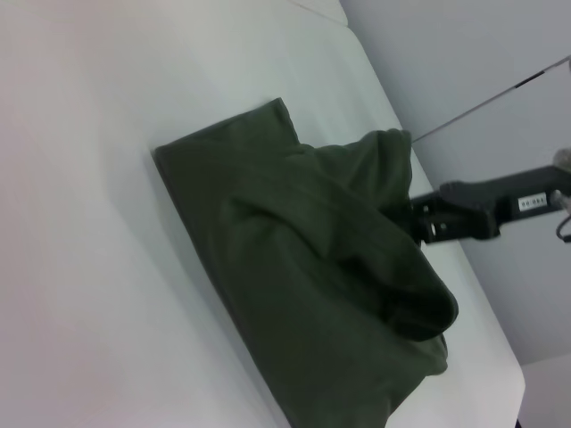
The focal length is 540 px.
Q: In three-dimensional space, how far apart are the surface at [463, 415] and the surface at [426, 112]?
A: Around 46.0 cm.
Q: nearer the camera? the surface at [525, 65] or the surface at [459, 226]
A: The surface at [459, 226] sits closer.
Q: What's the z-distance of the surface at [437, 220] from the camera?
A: Approximately 49.5 cm.
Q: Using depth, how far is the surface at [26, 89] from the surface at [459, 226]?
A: Close to 36.4 cm.
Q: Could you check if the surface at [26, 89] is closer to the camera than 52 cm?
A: Yes.
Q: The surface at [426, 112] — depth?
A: Estimated at 83.5 cm.
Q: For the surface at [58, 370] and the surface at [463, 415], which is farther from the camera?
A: Looks like the surface at [463, 415].
